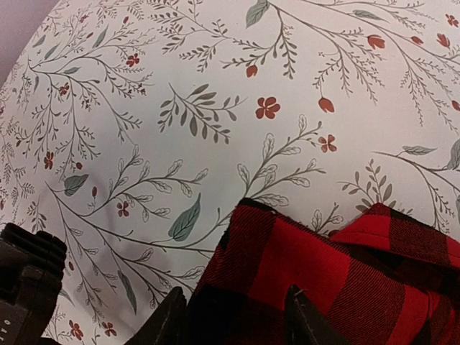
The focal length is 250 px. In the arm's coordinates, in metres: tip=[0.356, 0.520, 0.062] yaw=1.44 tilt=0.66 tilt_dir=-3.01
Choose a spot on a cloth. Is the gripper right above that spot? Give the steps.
Cloth: at (382, 279)
Spot straight below the gripper: (240, 287)
Offset right in the picture ~ 0.072 m
Offset up in the picture ~ -0.003 m
Picture right, in the arm's axes = (cos(yaw), sin(yaw)) = (cos(1.44), sin(1.44)) = (0.130, 0.991)
Picture up, in the arm's axes = (-sin(yaw), cos(yaw)) = (-0.991, 0.130)
Move = offset right * picture right + offset up * picture up = 0.072 * (0.130, 0.991) + (-0.003) * (-0.991, 0.130) = (0.012, 0.071) m
New position = tip + move = (0.356, 0.520) + (0.012, 0.071) = (0.368, 0.591) m
Distance to move = sqrt(0.012**2 + 0.071**2) = 0.072 m
Lined up (within 0.02 m)? 0.072 >= 0.02, so no
